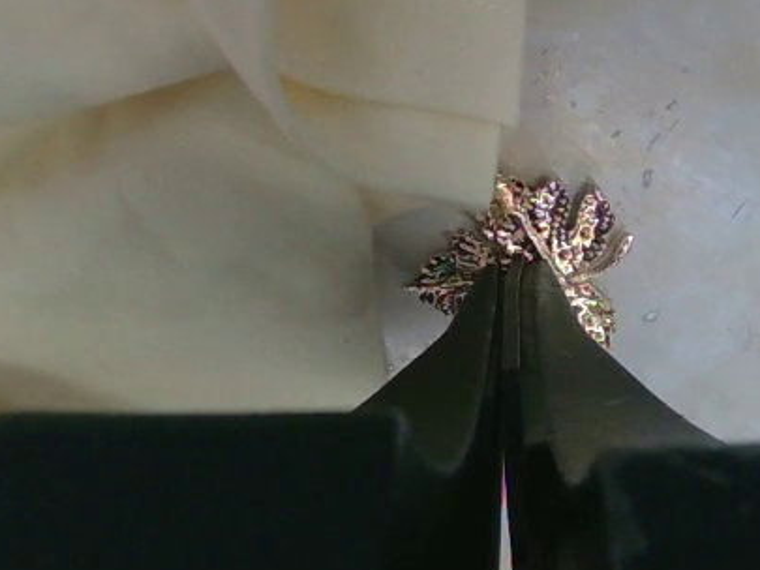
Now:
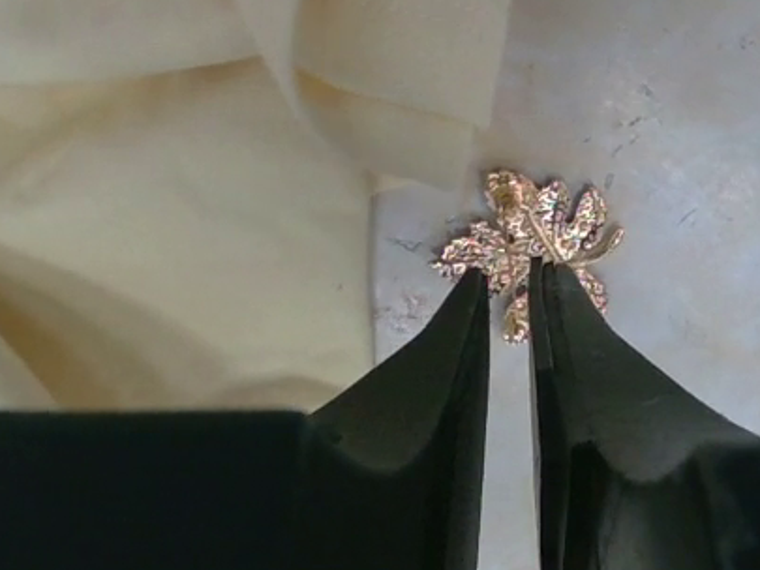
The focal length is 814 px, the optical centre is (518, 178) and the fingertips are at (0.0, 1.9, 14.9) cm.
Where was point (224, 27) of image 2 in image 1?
[176, 34]
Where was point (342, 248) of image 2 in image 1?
[344, 292]
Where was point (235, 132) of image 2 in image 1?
[200, 164]
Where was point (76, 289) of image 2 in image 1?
[15, 383]
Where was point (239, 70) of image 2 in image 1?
[199, 89]
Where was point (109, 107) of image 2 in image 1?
[40, 154]
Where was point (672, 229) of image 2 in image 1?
[725, 225]
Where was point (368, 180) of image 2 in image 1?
[370, 206]
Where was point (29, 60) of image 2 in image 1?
out of view
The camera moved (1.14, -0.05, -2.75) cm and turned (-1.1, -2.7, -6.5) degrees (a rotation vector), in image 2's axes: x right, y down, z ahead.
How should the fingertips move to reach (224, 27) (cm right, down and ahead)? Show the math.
In image 1: (176, 34)
Lens distortion: small
With the camera's turn undone = (176, 34) rotated by (1.1, 2.7, 6.5) degrees = (238, -15)
Parallax in y = -15 - 27 = -42 px
Pixels from centre = -15 - 178 = -193 px
Depth = (focal length * move down - pixels from centre * move ahead) / parallax = (814 * (-0.05) - (-193) * (-2.75)) / (-42) = (-40.7 - 530.75) / (-42) = -571.45 / (-42) = 13.6 cm
Right of the camera = (x - centre x) * depth / focal length = (224 - 518) * 13.6 / 814 = -4.9 cm
Down from the camera = (y - centre y) * depth / focal length = (27 - 178) * 13.6 / 814 = -2.5 cm
Offset = (right, down, depth) - fingertips = (-4.9, -2.5, 13.6) - (0.0, 1.9, 14.9) = (-4.9, -4.4, -1.3) cm
Between the fingers? no
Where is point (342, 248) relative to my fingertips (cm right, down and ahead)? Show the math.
In image 1: (344, 292)
Lens distortion: small
With the camera's turn undone = (344, 292) rotated by (1.1, 2.7, 6.5) degrees = (373, 257)
Parallax in x = 373 - 342 = 31 px
Pixels from centre = 373 - 518 = -145 px
Depth = (focal length * move right - pixels from centre * move ahead) / parallax = (814 * 1.14 - (-145) * (-2.75)) / 31 = (927.96 - 398.75) / 31 = 529.21 / 31 = 17.1 cm
Right of the camera = (x - centre x) * depth / focal length = (342 - 518) * 17.1 / 814 = -3.7 cm
Down from the camera = (y - centre y) * depth / focal length = (248 - 178) * 17.1 / 814 = 1.5 cm
Offset = (right, down, depth) - fingertips = (-3.7, 1.5, 17.1) - (0.0, 1.9, 14.9) = (-3.7, -0.4, 2.2) cm
Between the fingers? no
